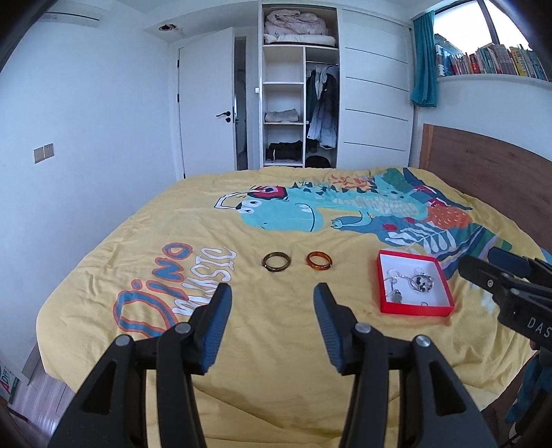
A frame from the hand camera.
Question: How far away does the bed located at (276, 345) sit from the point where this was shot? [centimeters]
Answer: 35.9

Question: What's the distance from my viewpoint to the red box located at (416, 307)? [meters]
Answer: 0.380

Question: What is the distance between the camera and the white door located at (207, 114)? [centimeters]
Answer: 189.6

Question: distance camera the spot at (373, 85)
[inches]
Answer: 52.6

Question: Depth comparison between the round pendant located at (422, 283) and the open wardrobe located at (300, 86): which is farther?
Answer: open wardrobe

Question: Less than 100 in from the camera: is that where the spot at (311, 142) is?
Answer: yes

